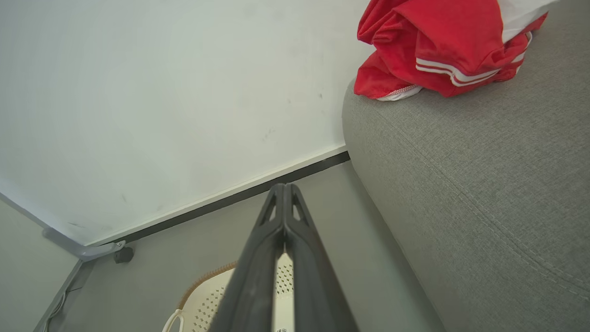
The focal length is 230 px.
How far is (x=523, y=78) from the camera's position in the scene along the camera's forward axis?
25.4cm

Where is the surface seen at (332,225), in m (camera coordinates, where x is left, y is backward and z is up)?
(-0.104, -0.628, -0.168)

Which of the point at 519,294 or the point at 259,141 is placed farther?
the point at 259,141

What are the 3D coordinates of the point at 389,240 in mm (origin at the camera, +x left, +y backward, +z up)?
(-228, -534, -179)

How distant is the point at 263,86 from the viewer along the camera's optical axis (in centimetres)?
63.2

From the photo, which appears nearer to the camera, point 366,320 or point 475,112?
point 475,112

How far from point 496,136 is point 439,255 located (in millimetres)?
139

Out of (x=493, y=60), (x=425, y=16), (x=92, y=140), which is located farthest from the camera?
(x=92, y=140)

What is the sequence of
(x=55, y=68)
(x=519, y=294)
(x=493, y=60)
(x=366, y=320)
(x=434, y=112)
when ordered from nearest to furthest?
(x=519, y=294), (x=493, y=60), (x=434, y=112), (x=366, y=320), (x=55, y=68)

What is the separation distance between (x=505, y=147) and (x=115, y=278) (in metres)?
1.124

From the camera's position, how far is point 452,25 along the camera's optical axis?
23.5cm

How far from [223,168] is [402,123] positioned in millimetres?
592

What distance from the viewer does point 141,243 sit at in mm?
881

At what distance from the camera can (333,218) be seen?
646 millimetres

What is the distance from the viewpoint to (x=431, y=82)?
28.3 centimetres

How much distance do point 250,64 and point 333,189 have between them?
1.404 feet

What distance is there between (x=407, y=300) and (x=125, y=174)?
87.5cm

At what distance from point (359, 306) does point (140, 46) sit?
2.531 feet

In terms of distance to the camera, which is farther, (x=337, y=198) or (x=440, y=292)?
(x=337, y=198)

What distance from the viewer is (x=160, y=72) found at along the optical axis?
582 millimetres

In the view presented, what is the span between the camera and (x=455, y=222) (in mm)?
225

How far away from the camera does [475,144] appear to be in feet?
0.770

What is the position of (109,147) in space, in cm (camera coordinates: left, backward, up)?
(56.1, -67.5, 5.6)
